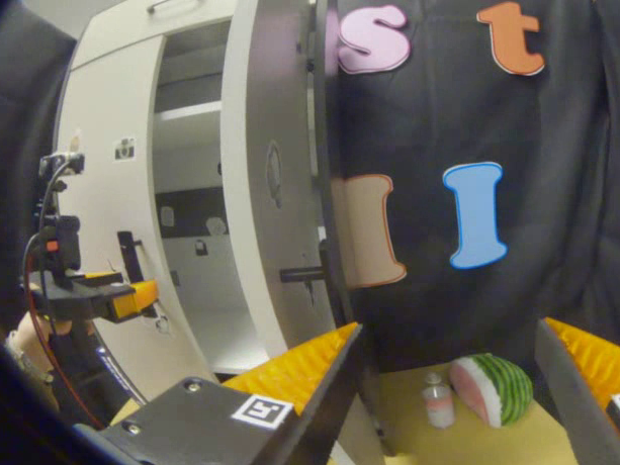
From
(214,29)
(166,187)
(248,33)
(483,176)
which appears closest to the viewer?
(248,33)

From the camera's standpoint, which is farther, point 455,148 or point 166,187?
point 166,187

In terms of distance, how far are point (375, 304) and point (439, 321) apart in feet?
0.501

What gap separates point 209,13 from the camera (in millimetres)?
399

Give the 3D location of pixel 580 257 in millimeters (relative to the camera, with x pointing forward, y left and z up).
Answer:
(534, -574, -83)

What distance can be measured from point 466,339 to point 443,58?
2.375 feet

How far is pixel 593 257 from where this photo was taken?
52.2 cm

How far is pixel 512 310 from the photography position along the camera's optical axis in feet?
2.036

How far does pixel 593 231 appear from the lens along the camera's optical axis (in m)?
0.505

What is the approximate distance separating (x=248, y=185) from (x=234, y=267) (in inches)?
26.51

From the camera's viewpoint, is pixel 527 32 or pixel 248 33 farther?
pixel 527 32

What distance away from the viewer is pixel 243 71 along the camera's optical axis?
14.7 centimetres

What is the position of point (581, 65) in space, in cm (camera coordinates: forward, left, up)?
(42.5, -54.0, 41.1)

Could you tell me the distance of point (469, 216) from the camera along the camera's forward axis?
0.580 metres

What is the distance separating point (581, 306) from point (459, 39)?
2.570ft

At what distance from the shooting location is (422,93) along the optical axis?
1.841 feet

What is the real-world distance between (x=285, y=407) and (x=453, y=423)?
63.9 cm

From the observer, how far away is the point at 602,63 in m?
0.402

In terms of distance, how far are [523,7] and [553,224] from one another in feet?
1.925

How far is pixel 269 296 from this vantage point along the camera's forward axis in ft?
0.521

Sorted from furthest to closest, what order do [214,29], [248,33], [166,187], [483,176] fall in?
[166,187] > [483,176] > [214,29] > [248,33]

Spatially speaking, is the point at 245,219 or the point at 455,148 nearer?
the point at 245,219

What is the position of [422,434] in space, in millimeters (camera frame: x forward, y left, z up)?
(528, -166, -475)
